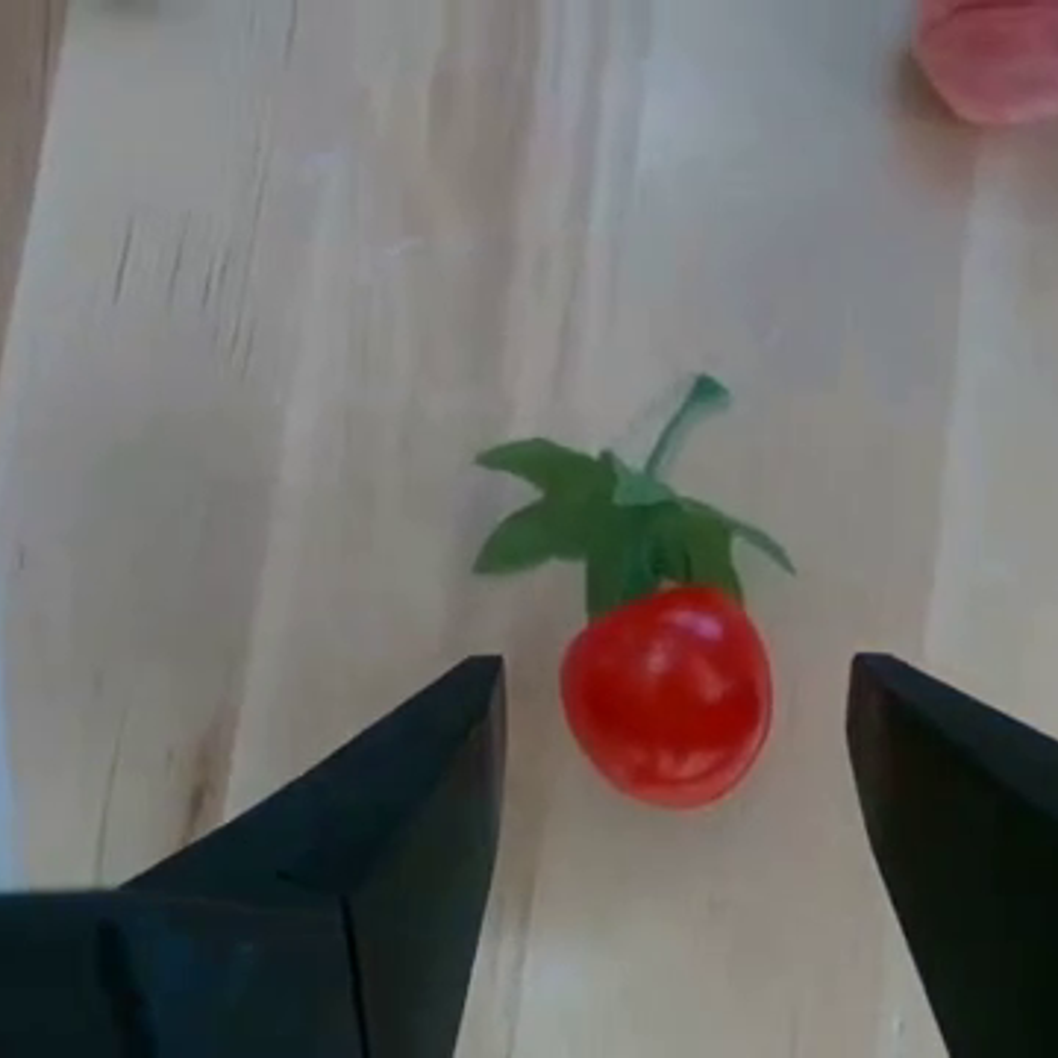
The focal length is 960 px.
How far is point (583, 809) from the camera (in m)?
0.128
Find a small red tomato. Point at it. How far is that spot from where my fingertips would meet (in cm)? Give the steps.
Where the fingertips would meet: at (685, 696), depth ≈ 10.9 cm
Small red tomato: at (662, 665), depth ≈ 11.0 cm
Forward = object depth - fingertip depth = 11.0 - 10.9 = 0.1 cm
Right of the fingertips ≈ -0.3 cm
Down from the fingertips ≈ -0.3 cm
Straight-line distance = sqrt(forward^2 + right^2 + down^2) = sqrt(0.1^2 + (-0.3)^2 + (-0.3)^2) = 0.4 cm
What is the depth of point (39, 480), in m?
0.136
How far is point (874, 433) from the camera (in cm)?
13.1
